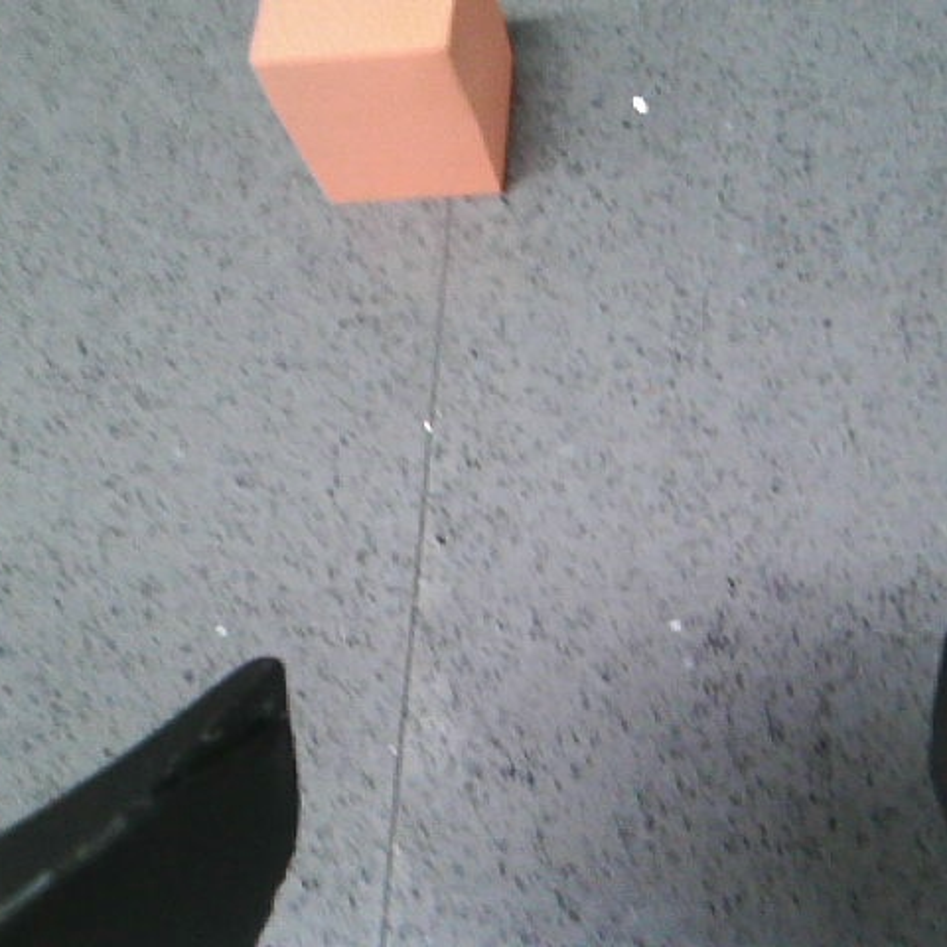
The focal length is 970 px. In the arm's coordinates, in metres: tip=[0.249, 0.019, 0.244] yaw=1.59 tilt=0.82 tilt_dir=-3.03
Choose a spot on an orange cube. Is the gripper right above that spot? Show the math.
Orange cube: at (389, 89)
Going straight down, the gripper lands at: (678, 828)
Offset right in the picture ≈ -0.071 m
Offset up in the picture ≈ 0.199 m
Picture right, in the arm's axes = (cos(yaw), sin(yaw)) = (cos(1.59), sin(1.59)) = (-0.019, 1.000)
Picture up, in the arm's axes = (-sin(yaw), cos(yaw)) = (-1.000, -0.019)
Move = offset right × picture right + offset up × picture up = -0.071 × (-0.019, 1.000) + 0.199 × (-1.000, -0.019) = (-0.198, -0.075) m
New position = tip + move = (0.249, 0.019) + (-0.198, -0.075) = (0.051, -0.056) m
Distance to move = √((-0.198)² + (-0.075)²) = 0.212 m
Lined up (within 0.02 m)? 0.212 ≥ 0.02, so no
